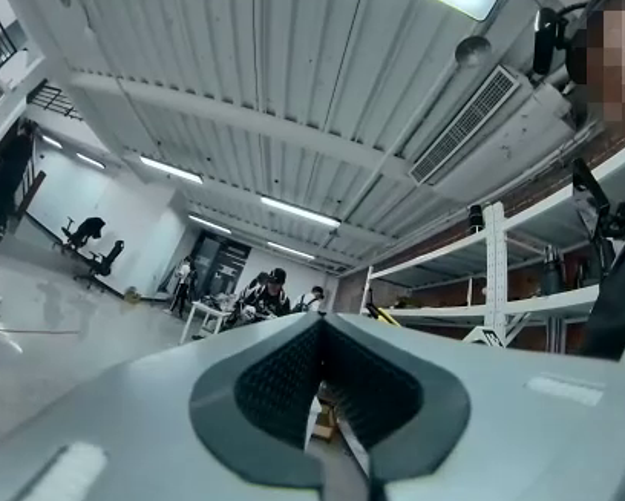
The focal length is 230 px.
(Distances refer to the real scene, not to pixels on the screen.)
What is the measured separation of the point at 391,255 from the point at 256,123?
301.7 centimetres

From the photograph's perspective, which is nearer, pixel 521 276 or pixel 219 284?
pixel 521 276

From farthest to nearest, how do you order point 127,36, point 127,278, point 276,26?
1. point 127,278
2. point 127,36
3. point 276,26

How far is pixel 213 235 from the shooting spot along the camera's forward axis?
5.832 m

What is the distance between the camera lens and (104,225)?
451.1cm

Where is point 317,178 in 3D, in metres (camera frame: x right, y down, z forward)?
(0.069, -0.955, 2.971)

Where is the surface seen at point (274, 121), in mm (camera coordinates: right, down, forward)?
(-385, -1256, 2030)

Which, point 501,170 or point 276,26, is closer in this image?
point 276,26

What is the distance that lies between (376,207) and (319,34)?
2472 millimetres

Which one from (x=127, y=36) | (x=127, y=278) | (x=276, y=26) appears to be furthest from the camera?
(x=127, y=278)

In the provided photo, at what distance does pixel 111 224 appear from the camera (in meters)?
4.559

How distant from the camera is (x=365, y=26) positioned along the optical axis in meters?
1.015

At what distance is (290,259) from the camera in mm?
6007

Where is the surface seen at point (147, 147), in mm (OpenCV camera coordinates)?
(-3095, -1748, 3488)

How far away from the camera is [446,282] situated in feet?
7.542

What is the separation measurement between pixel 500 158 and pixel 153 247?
250.57 inches

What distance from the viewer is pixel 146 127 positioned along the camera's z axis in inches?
112.36

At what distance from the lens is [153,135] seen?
3.064m

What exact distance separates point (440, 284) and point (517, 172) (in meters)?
1.410

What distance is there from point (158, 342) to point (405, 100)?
482.8 centimetres

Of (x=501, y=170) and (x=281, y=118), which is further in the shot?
(x=281, y=118)

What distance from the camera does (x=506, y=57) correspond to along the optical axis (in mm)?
863

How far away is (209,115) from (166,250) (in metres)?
4.670
